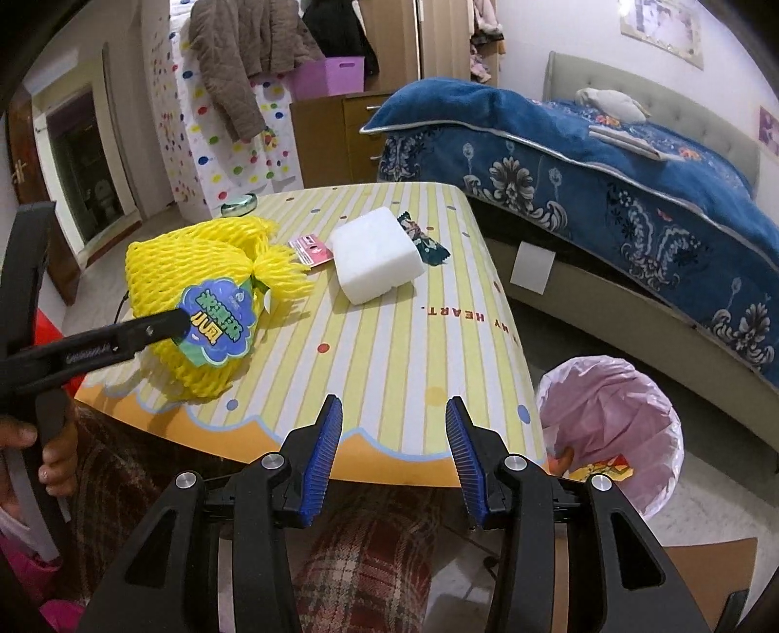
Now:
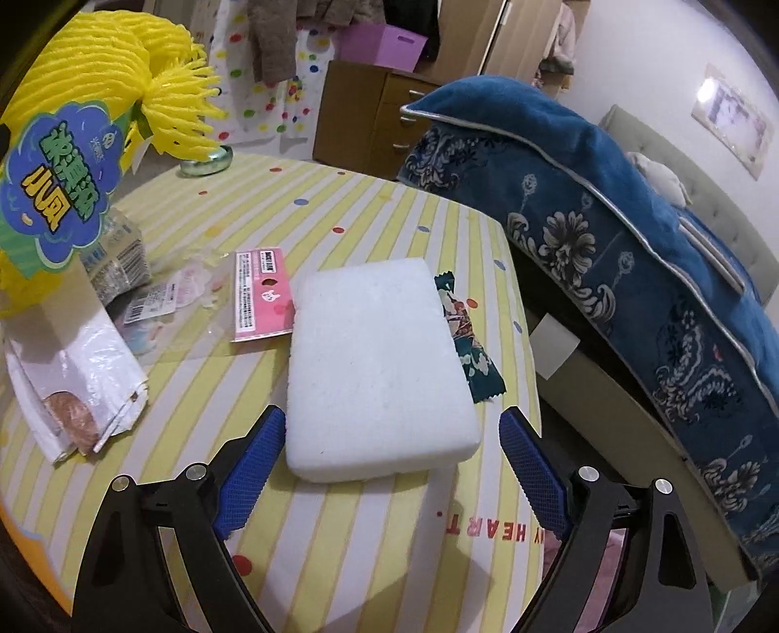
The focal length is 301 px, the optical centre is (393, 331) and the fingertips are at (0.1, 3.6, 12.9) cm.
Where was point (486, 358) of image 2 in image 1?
[433, 243]
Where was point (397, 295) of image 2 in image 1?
[375, 222]
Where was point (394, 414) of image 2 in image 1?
[382, 255]
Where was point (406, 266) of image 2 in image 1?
[377, 211]
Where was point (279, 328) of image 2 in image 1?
[325, 259]
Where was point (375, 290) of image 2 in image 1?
[365, 223]
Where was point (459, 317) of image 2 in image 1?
[414, 228]
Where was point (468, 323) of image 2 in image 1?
[419, 230]
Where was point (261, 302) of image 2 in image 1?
[313, 254]
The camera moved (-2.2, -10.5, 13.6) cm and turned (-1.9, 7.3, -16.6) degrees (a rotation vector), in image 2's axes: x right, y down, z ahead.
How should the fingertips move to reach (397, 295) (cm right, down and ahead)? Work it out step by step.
In image 1: (375, 222)
Lens distortion: too large to triangulate
Depth by eye ≈ 13.5 cm
Right of the camera = (x - centre x) * depth / focal length = (397 - 393) * 13.5 / 301 = 0.2 cm
Down from the camera = (y - centre y) * depth / focal length = (295 - 331) * 13.5 / 301 = -1.6 cm
From the fingertips = (right, down, depth) - fingertips = (0.2, -1.6, 13.5) - (0.1, 3.6, 12.9) = (0.1, -5.2, 0.6) cm
Between the fingers? no
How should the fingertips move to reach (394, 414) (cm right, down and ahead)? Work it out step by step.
In image 1: (382, 255)
Lens distortion: small
Corrected for the turn = (382, 255) rotated by (1.9, -7.3, 16.6) degrees = (368, 238)
Shift in y = 238 - 414 = -176 px
Pixels from centre = 238 - 331 = -93 px
Depth = (focal length * move down - pixels from centre * move ahead) / shift = (301 * (-10.5) - (-93) * 13.6) / (-176) = (-3160.5 - (-1264.8)) / (-176) = -1895.7 / (-176) = 10.8 cm
Right of the camera = (x - centre x) * depth / focal length = (394 - 393) * 10.8 / 301 = 0.0 cm
Down from the camera = (y - centre y) * depth / focal length = (414 - 331) * 10.8 / 301 = 3.0 cm
From the fingertips = (right, down, depth) - fingertips = (0.0, 3.0, 10.8) - (0.1, 3.6, 12.9) = (-0.1, -0.6, -2.1) cm
Between the fingers? maybe
